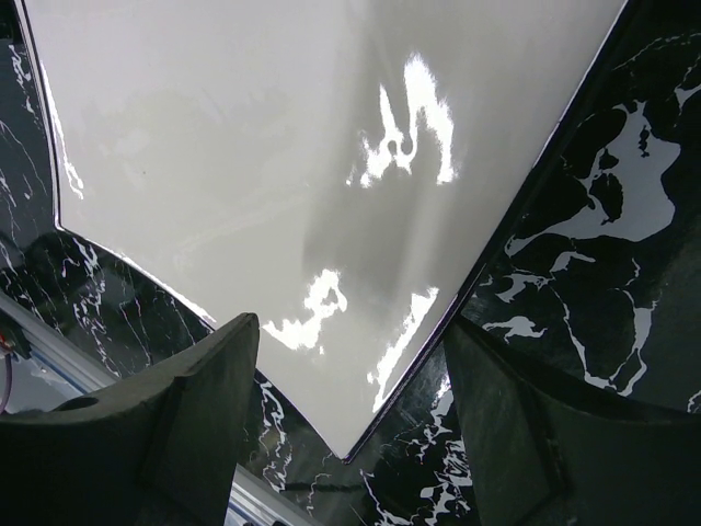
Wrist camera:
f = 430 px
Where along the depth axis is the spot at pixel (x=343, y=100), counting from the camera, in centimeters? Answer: 14.2 cm.
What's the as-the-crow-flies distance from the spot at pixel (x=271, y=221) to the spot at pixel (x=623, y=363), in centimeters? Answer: 14.3 cm.
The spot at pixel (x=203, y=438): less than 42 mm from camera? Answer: No.
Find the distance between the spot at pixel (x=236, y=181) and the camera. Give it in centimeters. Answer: 17.9 cm.
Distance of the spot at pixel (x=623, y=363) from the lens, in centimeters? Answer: 14.8 cm.
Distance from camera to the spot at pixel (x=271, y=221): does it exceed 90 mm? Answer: Yes.
